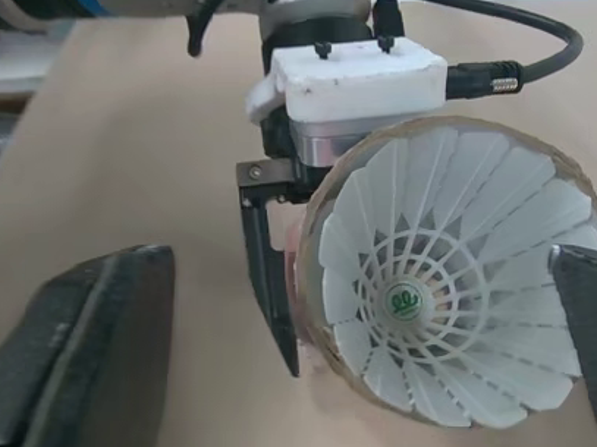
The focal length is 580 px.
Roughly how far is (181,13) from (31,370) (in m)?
0.22

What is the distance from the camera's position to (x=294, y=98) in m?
0.16

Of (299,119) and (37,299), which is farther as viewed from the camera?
(299,119)

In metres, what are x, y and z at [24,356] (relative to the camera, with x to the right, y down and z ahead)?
(-0.030, 0.014, 0.063)

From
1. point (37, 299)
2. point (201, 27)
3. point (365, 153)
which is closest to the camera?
point (37, 299)

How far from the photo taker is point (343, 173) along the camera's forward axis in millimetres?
143

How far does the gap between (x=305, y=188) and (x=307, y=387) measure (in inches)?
3.61

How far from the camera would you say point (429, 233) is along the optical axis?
156 mm

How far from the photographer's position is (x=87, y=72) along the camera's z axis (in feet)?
1.60

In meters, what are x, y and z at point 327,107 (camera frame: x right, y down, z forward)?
(0.008, -0.032, 0.157)

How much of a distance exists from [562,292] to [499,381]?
0.183 feet

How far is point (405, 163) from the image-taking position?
14.7cm

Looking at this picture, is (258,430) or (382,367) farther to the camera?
(258,430)

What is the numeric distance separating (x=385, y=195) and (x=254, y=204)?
3.18 inches

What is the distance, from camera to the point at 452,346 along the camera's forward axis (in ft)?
0.52

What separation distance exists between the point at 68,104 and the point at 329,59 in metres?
0.34

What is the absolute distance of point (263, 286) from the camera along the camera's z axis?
0.721ft

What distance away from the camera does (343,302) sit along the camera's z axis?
0.15m

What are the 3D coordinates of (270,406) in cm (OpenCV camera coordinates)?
(-1.2, 7.7, 24.2)

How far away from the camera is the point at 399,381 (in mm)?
148

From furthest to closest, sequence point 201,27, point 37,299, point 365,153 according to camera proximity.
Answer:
point 201,27 → point 365,153 → point 37,299

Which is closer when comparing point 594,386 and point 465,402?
point 594,386

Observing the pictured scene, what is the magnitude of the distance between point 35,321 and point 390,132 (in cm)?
9.8
